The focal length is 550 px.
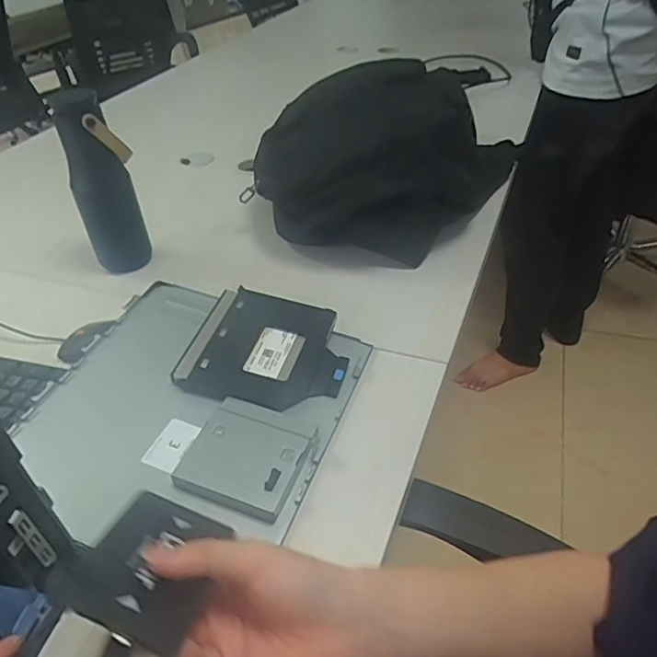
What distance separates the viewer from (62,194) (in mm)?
699

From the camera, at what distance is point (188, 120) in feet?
3.292

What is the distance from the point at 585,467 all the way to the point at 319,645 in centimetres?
122.8

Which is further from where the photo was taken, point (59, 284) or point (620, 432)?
point (620, 432)

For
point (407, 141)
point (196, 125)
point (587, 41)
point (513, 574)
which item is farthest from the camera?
point (587, 41)

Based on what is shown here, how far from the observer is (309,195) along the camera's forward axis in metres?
0.665

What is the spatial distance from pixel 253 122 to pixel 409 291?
0.499 m

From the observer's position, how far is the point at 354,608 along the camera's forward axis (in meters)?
0.323

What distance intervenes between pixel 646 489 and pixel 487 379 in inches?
18.40

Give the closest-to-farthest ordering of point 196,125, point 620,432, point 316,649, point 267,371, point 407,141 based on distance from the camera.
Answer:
point 316,649, point 267,371, point 407,141, point 196,125, point 620,432

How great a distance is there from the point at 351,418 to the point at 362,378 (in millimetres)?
52

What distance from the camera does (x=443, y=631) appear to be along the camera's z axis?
0.338 meters

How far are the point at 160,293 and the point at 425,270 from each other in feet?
1.057

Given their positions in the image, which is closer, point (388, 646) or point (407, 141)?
point (388, 646)

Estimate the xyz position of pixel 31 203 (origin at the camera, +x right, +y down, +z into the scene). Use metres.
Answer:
(-0.388, -0.163, 0.718)

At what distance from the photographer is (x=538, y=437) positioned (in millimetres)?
1411

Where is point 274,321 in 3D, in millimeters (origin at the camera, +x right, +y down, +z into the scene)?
(-57, -7, 577)

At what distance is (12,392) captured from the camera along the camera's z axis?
1.741 ft

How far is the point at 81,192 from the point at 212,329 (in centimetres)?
26.5

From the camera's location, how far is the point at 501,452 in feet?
4.557

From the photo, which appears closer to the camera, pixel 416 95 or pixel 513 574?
pixel 513 574

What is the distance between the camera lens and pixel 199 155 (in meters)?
1.016

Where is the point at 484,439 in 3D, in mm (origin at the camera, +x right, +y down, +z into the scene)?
(401, 285, 1413)
